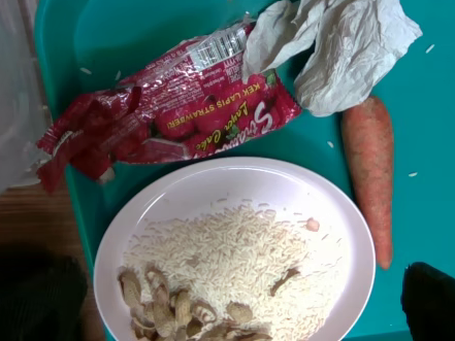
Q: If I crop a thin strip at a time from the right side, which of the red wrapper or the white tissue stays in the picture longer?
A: the red wrapper
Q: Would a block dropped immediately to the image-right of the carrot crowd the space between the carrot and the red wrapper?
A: no
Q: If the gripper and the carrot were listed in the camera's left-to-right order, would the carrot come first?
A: no
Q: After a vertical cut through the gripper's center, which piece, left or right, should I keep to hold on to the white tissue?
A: right
